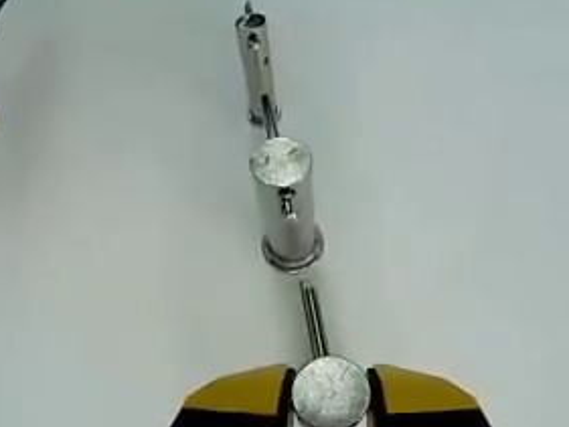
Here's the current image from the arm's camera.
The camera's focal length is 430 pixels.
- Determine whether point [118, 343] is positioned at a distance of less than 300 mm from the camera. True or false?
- True.
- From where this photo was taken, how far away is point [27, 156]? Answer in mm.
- Around 229 mm.
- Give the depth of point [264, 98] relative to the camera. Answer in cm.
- Around 20.6 cm.
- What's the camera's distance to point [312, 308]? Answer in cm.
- Around 17.0 cm.
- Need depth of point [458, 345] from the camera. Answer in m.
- Around 0.160 m.
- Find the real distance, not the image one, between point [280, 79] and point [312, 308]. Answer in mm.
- Around 136 mm.
